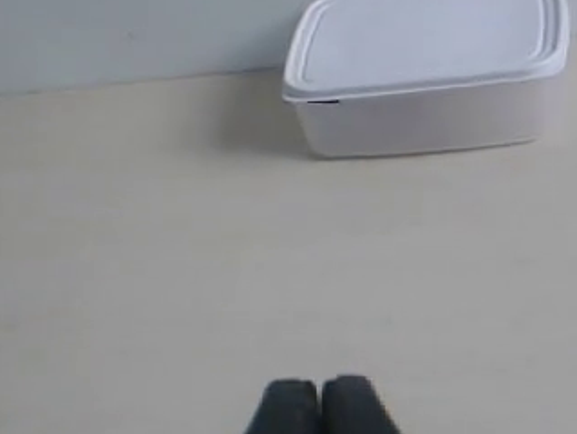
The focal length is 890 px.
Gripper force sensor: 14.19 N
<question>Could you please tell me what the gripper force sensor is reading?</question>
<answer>14.19 N</answer>
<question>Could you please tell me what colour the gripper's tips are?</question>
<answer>The gripper's tips are dark, close to black.</answer>
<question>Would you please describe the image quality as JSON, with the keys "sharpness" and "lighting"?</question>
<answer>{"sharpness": "somewhat soft and blurry", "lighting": "dim and muted"}</answer>
<question>The spot at [217, 118] — depth? Reply in plain English.</question>
<answer>From the viewpoint of this photo, the spot at [217, 118] is 69.8 cm away.</answer>
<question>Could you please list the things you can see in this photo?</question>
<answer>A lidded plastic container on a plain pale surface, a wall-like surface behind it, and the dark tips of a gripper.</answer>
